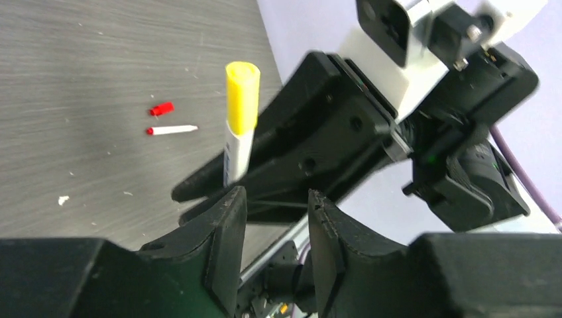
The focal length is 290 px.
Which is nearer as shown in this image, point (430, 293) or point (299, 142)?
point (430, 293)

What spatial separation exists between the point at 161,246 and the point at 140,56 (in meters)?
0.383

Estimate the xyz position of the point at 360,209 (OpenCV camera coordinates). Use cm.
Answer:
(19.7, 12.0, 71.2)

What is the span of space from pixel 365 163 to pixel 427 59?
0.203 feet

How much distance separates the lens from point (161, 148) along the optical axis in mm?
380

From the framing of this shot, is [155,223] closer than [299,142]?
No

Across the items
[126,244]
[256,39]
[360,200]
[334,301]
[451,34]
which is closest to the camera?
[334,301]

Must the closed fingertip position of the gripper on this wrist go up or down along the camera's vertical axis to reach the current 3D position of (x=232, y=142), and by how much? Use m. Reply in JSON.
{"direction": "up", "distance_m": 0.026}

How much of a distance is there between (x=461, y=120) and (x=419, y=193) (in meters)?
0.063

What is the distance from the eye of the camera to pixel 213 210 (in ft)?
0.354

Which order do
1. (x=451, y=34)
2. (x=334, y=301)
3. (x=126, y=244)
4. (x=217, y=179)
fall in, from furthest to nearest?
(x=126, y=244) > (x=217, y=179) > (x=451, y=34) > (x=334, y=301)

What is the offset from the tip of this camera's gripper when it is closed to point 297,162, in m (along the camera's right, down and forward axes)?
(0.012, -0.017, 0.007)

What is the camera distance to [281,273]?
46.8 centimetres

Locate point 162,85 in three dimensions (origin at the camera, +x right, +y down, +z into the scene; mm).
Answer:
(-167, -107, 404)

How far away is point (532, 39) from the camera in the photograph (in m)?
0.482

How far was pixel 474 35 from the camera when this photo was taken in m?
0.113

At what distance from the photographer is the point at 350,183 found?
17.7cm

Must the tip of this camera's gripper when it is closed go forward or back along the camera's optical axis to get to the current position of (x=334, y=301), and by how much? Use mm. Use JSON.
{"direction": "back", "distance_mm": 72}

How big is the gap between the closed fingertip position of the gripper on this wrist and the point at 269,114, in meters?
0.050

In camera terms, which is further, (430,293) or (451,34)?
(451,34)

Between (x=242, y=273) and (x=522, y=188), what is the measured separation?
377 millimetres

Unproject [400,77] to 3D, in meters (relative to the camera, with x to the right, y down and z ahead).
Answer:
(0.062, -0.044, 0.149)

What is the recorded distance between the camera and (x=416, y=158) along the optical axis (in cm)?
23.6

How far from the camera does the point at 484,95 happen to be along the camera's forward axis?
18.5 centimetres

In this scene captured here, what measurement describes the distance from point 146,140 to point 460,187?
34.5cm

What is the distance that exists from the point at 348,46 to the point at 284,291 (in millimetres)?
397

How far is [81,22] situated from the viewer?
1.072 ft
